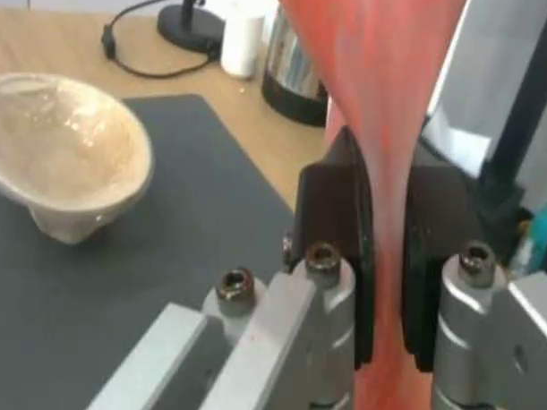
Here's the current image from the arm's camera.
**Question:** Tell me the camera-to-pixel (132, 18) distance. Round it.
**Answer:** 90 centimeters from the camera.

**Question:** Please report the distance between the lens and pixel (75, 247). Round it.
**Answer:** Approximately 47 centimeters.

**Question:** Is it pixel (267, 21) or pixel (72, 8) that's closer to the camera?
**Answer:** Pixel (267, 21) sits closer.

